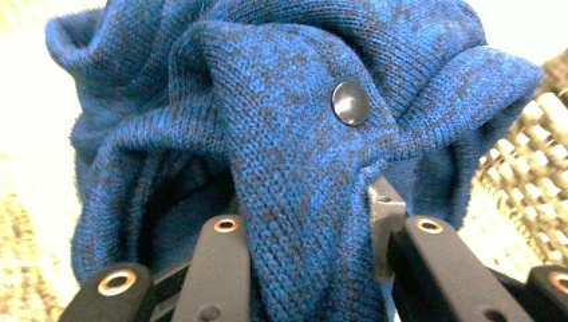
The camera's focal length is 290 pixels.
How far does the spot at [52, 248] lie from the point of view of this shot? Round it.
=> ~17cm
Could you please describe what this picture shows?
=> A dark gripper is holding a bunched piece of blue knitted fabric with a round metal button above a pale, woven-textured surface.
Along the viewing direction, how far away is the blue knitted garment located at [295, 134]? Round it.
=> ~7cm
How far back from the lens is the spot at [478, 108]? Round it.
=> ~8cm
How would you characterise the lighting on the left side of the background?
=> It is very bright and appears overexposed.
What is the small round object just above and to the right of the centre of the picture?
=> It is a shiny metal button.
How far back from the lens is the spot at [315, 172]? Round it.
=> ~7cm
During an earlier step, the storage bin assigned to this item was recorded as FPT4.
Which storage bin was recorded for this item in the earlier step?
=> The recorded storage bin was FPT4.
